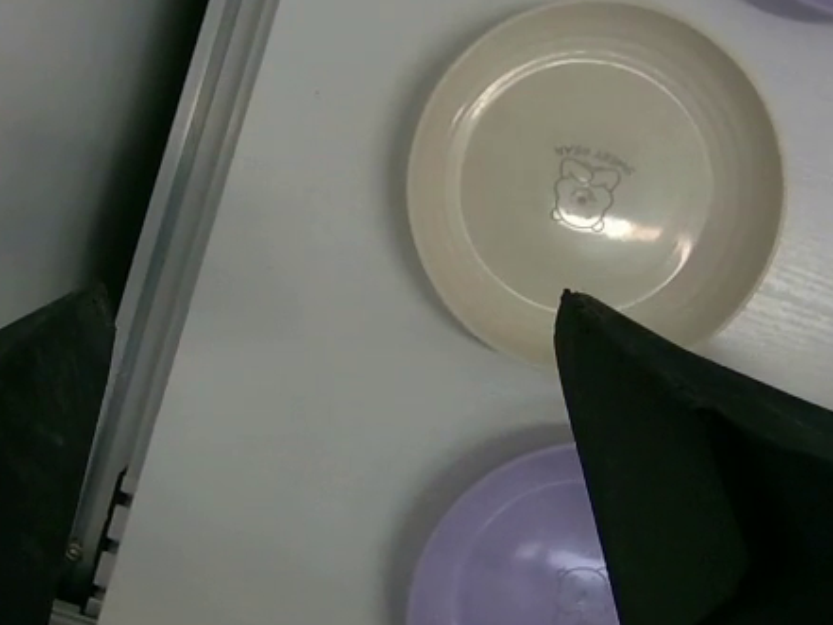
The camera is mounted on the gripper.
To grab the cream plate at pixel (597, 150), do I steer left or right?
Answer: Pretty sure it's right.
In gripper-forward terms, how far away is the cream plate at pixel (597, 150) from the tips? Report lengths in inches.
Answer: Something like 8.1 in.
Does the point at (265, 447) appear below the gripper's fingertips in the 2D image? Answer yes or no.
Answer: Yes.
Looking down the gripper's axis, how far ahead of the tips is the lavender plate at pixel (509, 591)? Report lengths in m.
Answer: 0.022 m.
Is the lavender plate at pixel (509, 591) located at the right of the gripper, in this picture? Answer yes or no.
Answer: Yes.
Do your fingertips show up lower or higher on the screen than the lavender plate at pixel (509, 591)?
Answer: In the picture, the fingertips appear higher than the lavender plate at pixel (509, 591).
